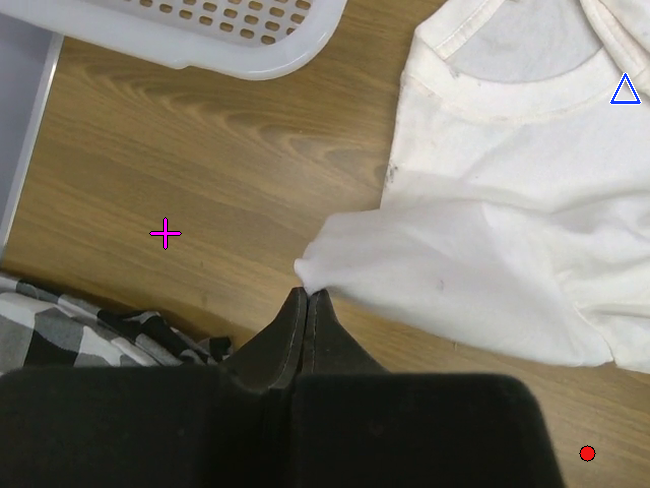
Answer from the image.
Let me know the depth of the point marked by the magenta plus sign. Its depth is about 299mm.
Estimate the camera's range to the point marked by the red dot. It's about 267mm away.
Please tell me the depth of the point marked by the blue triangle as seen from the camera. It's roughly 248mm from the lens.
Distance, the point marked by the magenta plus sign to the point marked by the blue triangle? Close to 327mm.
